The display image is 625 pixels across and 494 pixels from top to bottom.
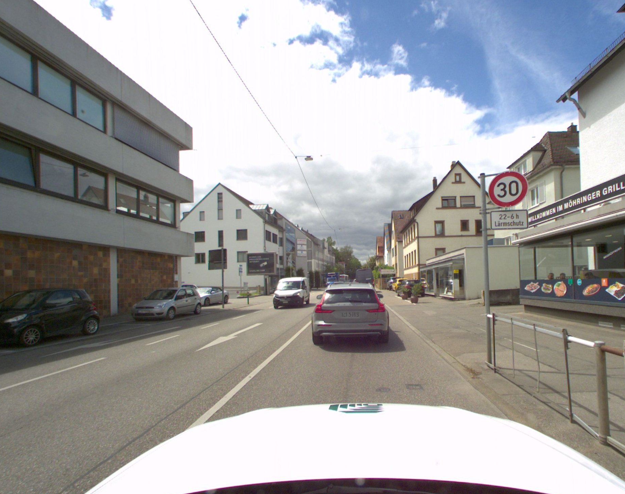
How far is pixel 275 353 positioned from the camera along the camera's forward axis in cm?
692

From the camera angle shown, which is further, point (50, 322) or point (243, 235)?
point (243, 235)

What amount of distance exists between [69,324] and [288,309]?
9.68 metres

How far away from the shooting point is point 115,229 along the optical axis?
17.3m

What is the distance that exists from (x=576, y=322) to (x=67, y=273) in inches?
758

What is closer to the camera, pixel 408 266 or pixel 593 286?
pixel 593 286

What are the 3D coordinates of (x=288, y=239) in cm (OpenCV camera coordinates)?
(-381, -120, 5964)

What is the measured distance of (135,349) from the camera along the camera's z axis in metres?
8.53

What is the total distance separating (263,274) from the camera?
140 ft

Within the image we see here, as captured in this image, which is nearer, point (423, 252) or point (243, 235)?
point (423, 252)

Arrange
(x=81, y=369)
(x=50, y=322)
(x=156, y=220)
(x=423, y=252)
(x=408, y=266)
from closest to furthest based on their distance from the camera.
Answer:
(x=81, y=369), (x=50, y=322), (x=156, y=220), (x=423, y=252), (x=408, y=266)

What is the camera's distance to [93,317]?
11.9 metres

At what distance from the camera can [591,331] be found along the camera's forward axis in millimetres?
7274

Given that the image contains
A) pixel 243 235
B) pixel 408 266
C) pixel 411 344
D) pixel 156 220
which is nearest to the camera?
pixel 411 344

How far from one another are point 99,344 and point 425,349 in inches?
345

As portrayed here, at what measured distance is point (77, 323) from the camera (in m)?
11.2

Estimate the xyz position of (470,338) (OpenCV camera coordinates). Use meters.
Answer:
(3.93, 2.23, 7.54)

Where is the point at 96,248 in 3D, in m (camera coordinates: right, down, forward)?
(-9.92, 0.19, 16.80)

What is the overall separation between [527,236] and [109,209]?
18.8 meters

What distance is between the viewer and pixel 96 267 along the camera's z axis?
54.7 ft

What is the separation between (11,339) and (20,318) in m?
0.57

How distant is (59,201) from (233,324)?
9.20 m

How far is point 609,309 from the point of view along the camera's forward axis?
736cm
